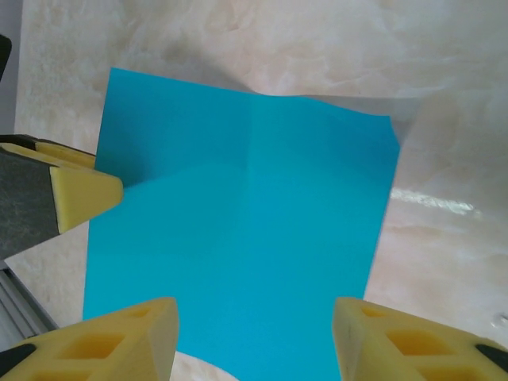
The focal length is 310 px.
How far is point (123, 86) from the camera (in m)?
0.190
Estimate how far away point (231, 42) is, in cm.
21.7
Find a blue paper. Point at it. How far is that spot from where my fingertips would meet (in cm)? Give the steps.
Where the fingertips would meet: pixel (256, 311), depth: about 9.3 cm
Blue paper: pixel (248, 218), depth: about 19.7 cm
Forward = object depth - fingertip depth = 19.7 - 9.3 = 10.4 cm
Right of the fingertips: about -0.5 cm
Down from the fingertips: about -2.0 cm
Total distance = sqrt(forward^2 + right^2 + down^2) = sqrt(10.4^2 + (-0.5)^2 + (-2.0)^2) = 10.6 cm
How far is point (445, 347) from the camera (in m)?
0.063
